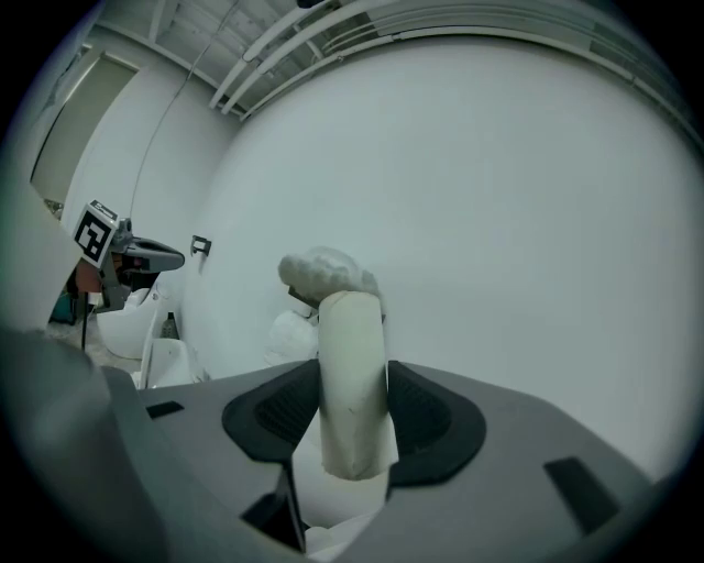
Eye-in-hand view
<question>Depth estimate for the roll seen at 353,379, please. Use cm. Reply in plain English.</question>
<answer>That's 9.8 centimetres.</answer>
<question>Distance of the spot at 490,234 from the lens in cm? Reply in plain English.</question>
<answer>Depth: 22.9 centimetres.</answer>
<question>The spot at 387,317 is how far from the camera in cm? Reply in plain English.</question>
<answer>The depth is 29.5 centimetres.</answer>
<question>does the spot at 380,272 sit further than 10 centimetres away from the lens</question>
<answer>Yes</answer>
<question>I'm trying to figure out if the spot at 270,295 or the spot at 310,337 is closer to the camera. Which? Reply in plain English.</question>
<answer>The nearer one is the spot at 310,337.</answer>
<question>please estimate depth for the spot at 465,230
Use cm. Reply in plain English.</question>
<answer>I'd say 25.0 centimetres.</answer>
